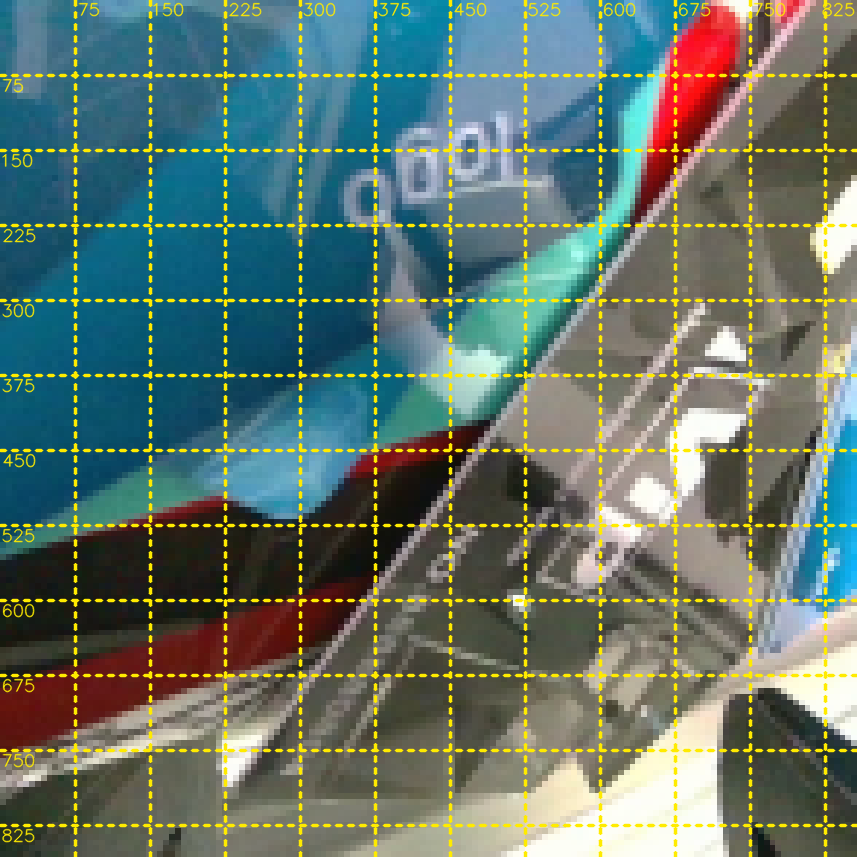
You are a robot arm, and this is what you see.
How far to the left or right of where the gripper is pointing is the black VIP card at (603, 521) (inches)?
0.5in to the right
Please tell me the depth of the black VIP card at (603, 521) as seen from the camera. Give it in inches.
approximately 3.5in
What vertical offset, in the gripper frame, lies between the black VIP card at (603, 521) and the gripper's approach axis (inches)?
1.0in up
